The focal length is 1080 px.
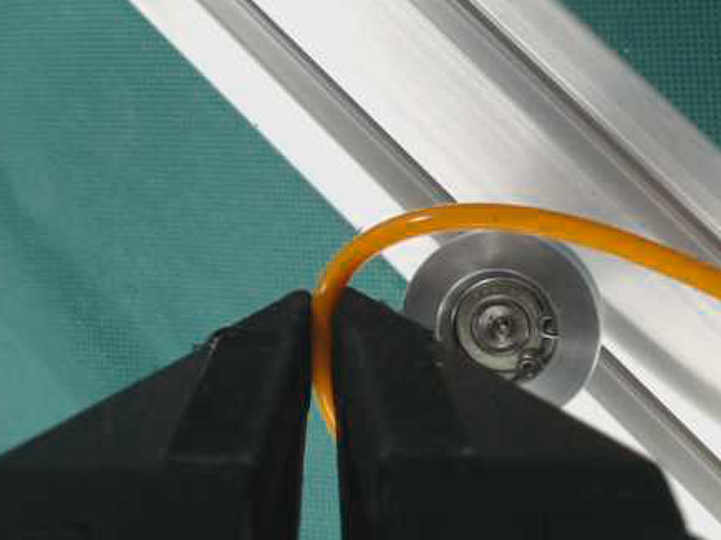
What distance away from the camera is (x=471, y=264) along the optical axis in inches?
6.72

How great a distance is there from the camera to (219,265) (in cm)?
25.0

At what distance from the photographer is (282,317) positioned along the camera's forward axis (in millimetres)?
136

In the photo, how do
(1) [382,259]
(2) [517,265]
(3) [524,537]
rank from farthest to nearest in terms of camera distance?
(1) [382,259] → (2) [517,265] → (3) [524,537]

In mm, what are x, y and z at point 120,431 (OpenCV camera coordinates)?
(-20, 13, 89)

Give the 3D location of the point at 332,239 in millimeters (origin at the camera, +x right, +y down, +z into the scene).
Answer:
(-6, -7, 242)

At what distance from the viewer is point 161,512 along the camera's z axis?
74mm

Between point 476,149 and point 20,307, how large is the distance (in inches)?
5.03

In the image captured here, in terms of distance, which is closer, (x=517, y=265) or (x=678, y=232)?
(x=517, y=265)

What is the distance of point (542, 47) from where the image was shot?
19.9cm

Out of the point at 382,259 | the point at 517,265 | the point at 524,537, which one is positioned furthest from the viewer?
the point at 382,259

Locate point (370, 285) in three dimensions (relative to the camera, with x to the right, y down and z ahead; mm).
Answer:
(2, 4, 240)

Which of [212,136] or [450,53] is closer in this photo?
[450,53]

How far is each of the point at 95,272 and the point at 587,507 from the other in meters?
0.20

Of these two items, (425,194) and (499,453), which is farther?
(425,194)

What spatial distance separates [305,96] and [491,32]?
3.8 centimetres

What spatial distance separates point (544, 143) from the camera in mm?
200

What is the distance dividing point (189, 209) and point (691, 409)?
0.12 m

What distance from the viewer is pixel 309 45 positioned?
0.21 meters

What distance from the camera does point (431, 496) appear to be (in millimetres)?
79

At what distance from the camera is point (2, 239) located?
0.870 ft

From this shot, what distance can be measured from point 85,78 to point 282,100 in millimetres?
65

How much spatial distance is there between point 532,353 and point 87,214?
0.427ft
